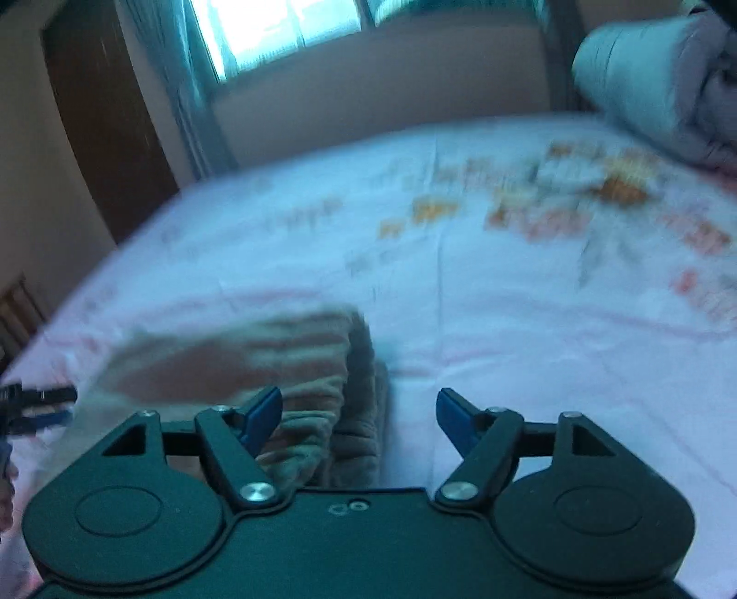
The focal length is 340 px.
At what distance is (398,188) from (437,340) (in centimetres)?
36.7

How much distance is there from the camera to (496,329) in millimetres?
249

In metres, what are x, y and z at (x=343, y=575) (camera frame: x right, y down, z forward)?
(-0.003, 0.038, 0.039)

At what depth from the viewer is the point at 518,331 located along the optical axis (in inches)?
9.45

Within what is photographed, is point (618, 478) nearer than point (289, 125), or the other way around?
point (618, 478)

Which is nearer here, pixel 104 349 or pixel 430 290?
pixel 430 290

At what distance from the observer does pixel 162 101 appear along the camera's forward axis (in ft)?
4.248

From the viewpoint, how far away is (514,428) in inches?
3.23

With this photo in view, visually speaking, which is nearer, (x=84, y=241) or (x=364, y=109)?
(x=364, y=109)

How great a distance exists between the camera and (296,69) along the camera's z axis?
47.38 inches

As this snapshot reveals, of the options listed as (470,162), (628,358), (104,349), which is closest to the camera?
(628,358)

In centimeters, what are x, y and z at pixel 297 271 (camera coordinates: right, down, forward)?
(-7.9, -5.1, 40.6)

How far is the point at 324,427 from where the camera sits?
0.145 meters

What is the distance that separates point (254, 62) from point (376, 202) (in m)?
1.323

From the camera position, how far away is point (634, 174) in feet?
1.327

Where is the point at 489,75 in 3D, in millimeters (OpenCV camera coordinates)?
(520, -986, 1099)

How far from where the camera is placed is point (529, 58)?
1011 millimetres

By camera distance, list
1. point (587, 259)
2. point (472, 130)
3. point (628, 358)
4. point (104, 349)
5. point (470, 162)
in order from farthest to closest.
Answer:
point (472, 130)
point (470, 162)
point (104, 349)
point (587, 259)
point (628, 358)

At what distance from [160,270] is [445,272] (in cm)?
56.2

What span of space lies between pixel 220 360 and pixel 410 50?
1.443m

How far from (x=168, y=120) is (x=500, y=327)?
1.882 m

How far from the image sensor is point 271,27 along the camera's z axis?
46.52 inches

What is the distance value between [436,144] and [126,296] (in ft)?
2.492
